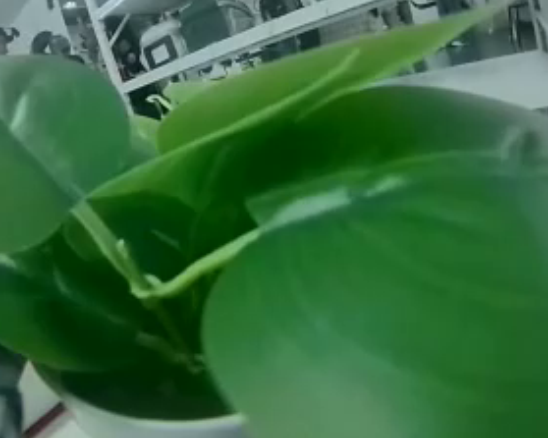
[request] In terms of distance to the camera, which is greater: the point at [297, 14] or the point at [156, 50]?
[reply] The point at [156, 50] is further.
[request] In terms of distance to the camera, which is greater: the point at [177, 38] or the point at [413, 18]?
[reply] The point at [413, 18] is further.
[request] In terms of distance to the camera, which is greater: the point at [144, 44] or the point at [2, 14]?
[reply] The point at [2, 14] is further.
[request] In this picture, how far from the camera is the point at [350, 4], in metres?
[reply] 0.72 metres, roughly.
